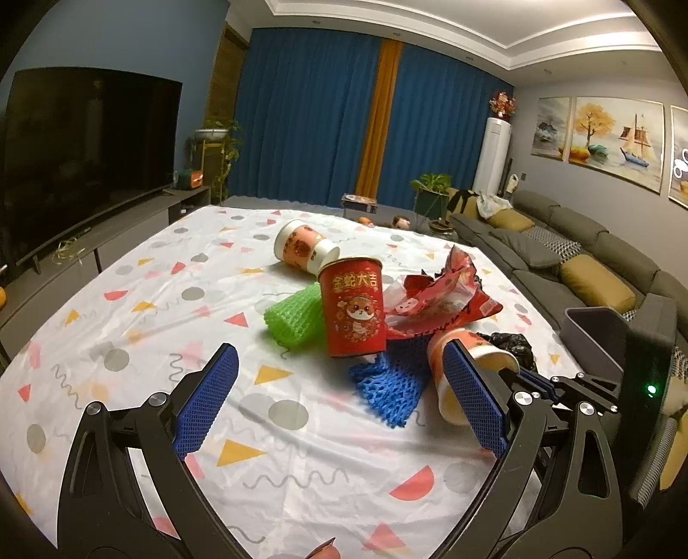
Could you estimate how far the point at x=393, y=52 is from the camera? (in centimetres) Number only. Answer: 233.9
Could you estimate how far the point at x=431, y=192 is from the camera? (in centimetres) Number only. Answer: 131.7
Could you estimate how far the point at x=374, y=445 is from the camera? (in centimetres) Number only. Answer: 17.1
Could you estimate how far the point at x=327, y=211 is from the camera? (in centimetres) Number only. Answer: 304.3
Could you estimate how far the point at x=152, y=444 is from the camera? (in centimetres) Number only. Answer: 4.4
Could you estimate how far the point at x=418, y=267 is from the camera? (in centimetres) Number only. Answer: 48.3
